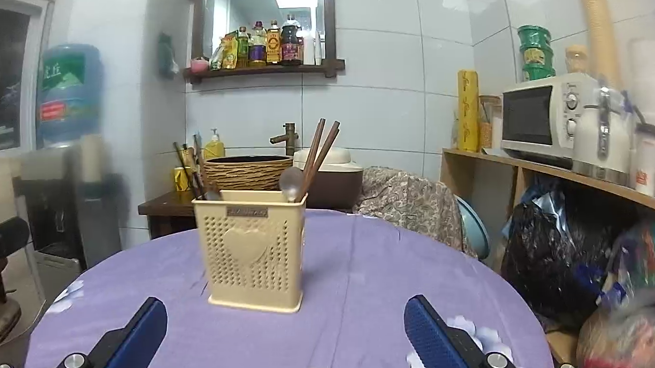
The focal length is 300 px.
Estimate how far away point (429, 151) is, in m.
1.29
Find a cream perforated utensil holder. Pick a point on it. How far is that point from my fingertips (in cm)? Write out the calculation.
Where the fingertips would meet: pixel (288, 296), depth ≈ 12.9 cm
Cream perforated utensil holder: pixel (251, 234), depth ≈ 36.3 cm
Ahead = object depth - fingertip depth = 36.3 - 12.9 = 23.4 cm
Right of the fingertips ≈ -4.3 cm
Down from the fingertips ≈ -1.1 cm
Total distance = √(ahead² + right² + down²) = √(23.4² + (-4.3)² + (-1.1)²) = 23.8 cm
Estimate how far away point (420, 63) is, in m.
1.19
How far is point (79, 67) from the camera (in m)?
0.81
